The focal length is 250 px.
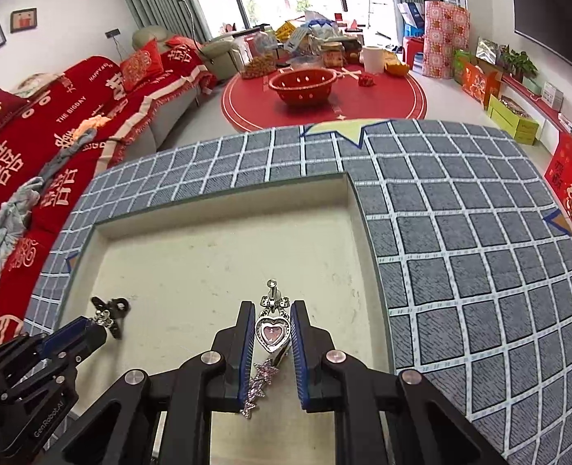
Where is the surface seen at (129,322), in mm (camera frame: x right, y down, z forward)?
(-141, 80, 185)

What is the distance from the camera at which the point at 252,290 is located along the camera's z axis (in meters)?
0.186

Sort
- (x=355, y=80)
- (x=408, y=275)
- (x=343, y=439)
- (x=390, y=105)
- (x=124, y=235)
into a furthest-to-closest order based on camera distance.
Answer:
(x=355, y=80) > (x=390, y=105) > (x=124, y=235) > (x=408, y=275) > (x=343, y=439)

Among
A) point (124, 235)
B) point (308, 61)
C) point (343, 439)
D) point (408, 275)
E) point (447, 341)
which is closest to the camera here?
point (343, 439)

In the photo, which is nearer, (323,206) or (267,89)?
(323,206)

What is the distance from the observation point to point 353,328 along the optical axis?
0.511 feet

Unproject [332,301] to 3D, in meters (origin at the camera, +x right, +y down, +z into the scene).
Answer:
(0.033, 0.048, 0.171)

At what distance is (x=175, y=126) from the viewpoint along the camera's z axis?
1.729m

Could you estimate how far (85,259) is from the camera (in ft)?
0.715

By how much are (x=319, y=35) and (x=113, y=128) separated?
104.7 centimetres

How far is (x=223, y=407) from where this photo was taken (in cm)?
5.7

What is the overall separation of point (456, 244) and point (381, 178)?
0.323 feet

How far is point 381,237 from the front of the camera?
19.6 centimetres

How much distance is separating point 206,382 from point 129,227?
239 mm

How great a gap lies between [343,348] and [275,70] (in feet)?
3.426

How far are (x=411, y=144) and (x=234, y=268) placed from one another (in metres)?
0.243

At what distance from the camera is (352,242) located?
196mm

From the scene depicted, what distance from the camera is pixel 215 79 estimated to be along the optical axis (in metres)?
1.917

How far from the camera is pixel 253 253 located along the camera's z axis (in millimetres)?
207

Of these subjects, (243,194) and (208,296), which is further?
(243,194)

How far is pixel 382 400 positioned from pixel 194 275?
0.181 meters

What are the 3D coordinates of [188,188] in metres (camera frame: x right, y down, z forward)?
(-0.117, -0.054, 0.286)

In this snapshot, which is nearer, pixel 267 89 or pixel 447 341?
pixel 447 341
